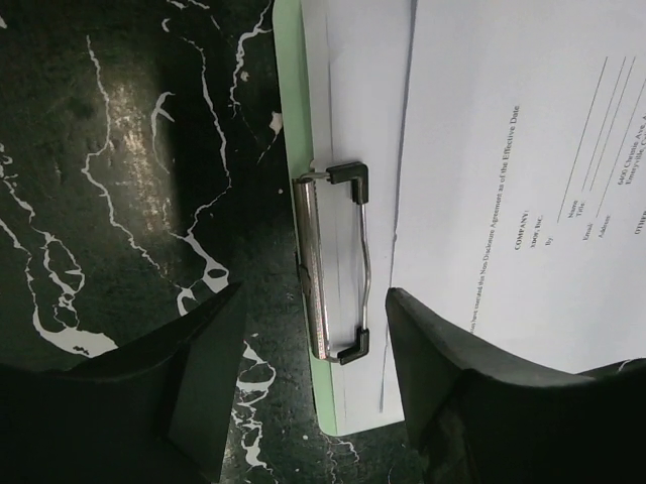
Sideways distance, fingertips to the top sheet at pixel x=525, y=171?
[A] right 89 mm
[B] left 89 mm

[A]

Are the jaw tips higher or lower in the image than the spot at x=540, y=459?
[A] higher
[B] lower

[A]

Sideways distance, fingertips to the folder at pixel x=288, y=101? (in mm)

left 11 mm

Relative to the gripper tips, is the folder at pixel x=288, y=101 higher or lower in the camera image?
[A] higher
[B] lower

[A]

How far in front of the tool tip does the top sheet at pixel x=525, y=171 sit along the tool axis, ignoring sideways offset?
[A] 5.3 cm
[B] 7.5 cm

[A]

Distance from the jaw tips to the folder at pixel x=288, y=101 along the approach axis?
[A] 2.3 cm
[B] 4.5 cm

[B]

